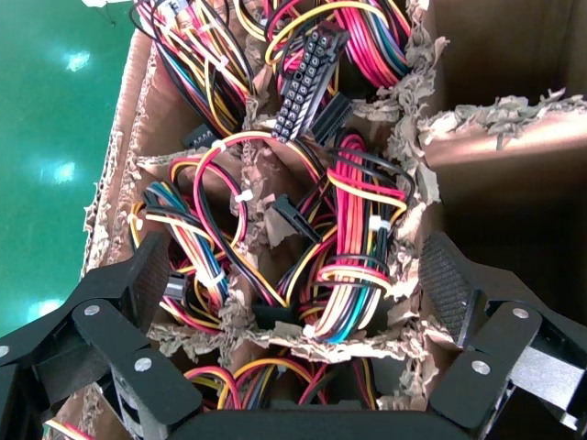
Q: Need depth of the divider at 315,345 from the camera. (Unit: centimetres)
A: 16.8 cm, roughly.
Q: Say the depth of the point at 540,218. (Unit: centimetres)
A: It's about 27.9 cm away.
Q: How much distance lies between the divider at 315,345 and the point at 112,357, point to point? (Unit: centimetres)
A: The distance is about 9.7 cm.
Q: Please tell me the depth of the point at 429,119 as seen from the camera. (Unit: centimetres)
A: 16.8 cm, roughly.
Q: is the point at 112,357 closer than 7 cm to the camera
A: no
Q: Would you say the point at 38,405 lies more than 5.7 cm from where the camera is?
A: yes
